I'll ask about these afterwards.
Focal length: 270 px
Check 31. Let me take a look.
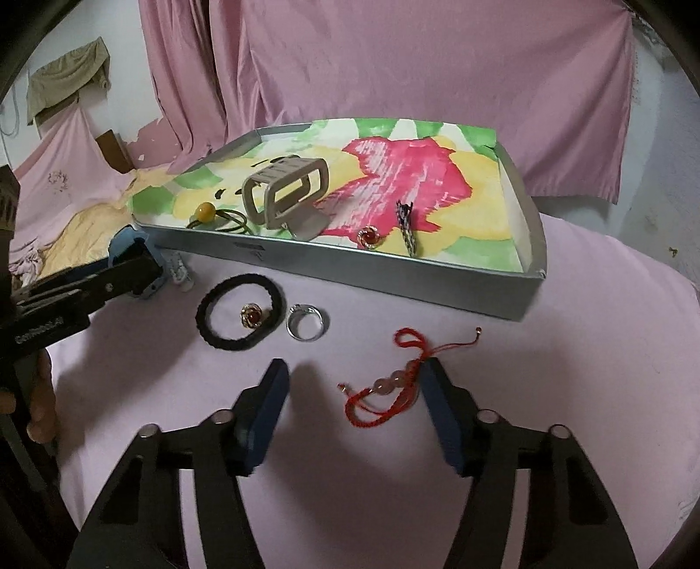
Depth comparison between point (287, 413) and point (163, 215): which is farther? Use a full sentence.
Between point (287, 413) and point (163, 215), the object deeper in the scene is point (163, 215).
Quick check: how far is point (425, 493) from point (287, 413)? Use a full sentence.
Point (425, 493) and point (287, 413) are 0.072 meters apart.
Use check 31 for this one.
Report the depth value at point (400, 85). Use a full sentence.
Point (400, 85) appears at a camera distance of 0.659 meters.
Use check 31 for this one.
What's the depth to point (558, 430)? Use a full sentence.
The photo places point (558, 430) at a depth of 0.057 meters.
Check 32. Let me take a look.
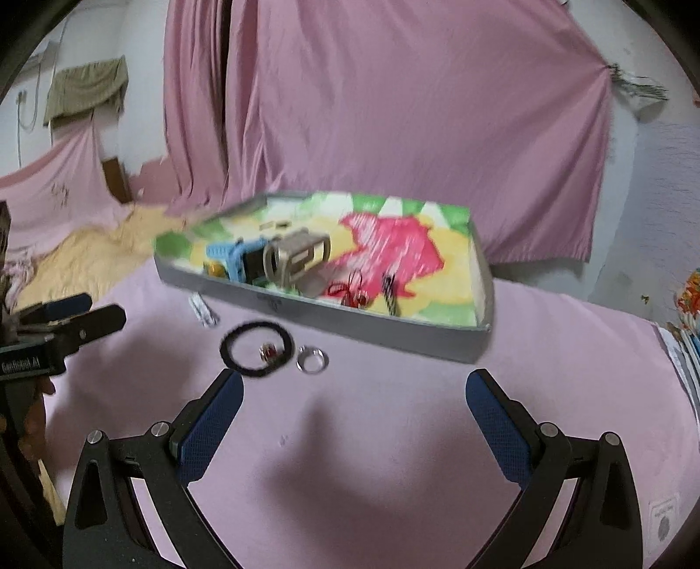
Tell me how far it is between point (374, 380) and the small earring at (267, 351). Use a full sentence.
Point (374, 380) and the small earring at (267, 351) sit about 0.080 meters from each other.
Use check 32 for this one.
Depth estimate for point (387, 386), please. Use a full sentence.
Along the camera's viewing axis, point (387, 386) is 0.173 meters out.
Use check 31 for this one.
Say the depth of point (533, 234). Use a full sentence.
Relative to the camera, point (533, 234) sits at a depth of 0.137 meters.
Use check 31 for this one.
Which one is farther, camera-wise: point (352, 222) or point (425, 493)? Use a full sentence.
From the camera's viewpoint, the farther of point (352, 222) and point (425, 493) is point (352, 222).
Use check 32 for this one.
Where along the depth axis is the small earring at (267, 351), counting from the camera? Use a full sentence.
From the lens, the small earring at (267, 351) is about 0.187 meters away.
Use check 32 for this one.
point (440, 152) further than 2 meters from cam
no
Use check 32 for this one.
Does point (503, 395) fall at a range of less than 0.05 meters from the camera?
no
